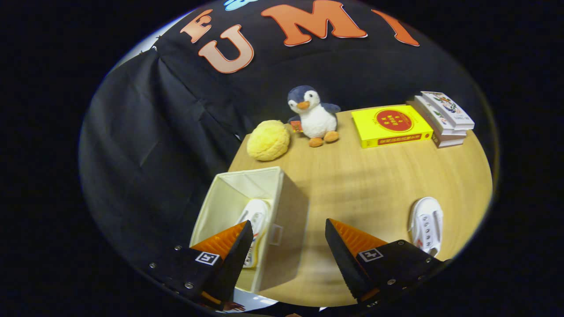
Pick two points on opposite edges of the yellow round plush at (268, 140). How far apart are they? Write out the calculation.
Physical size ≈ 14.8 cm
Endpoints: (247, 140), (290, 140)
Size in pixels = 290 - 247 = 43 px
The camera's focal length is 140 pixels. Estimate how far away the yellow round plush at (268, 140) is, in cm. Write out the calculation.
Distance from the camera = focal length · physical size / size in pixels = 140 · 14.8 / 43 = 48.2 cm
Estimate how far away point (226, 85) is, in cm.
63.7
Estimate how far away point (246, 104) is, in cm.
75.6
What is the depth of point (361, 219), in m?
0.277
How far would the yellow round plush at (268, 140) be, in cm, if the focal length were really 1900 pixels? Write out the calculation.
Distance from the camera = focal length · physical size / size in pixels = 1900 · 14.8 / 43 = 654.0 cm
